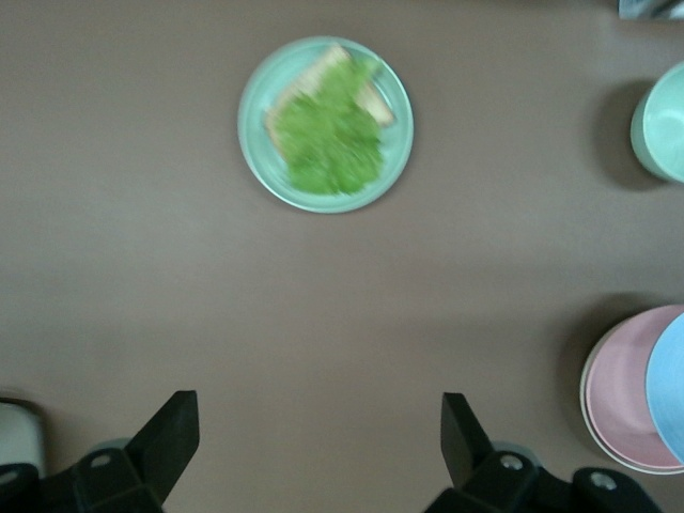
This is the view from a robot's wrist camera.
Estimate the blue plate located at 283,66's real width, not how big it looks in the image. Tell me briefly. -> Around 202 mm, I'd say.
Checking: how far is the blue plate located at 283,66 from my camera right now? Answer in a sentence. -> I'd say 481 mm.
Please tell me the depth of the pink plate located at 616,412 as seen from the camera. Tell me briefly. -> Roughly 486 mm from the viewpoint.
